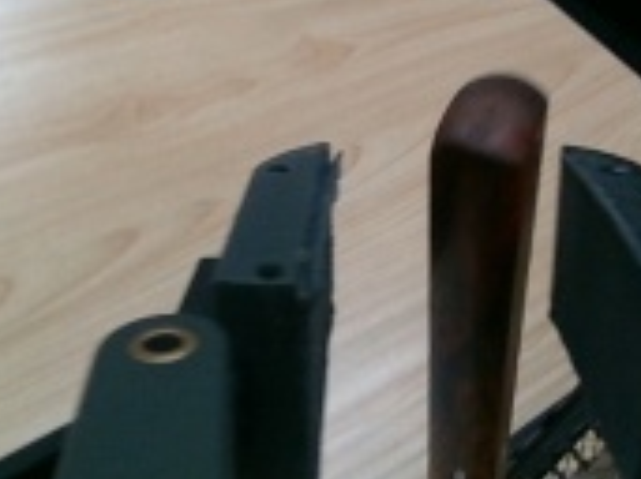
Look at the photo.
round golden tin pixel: Round golden tin not visible.
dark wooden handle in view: Yes.
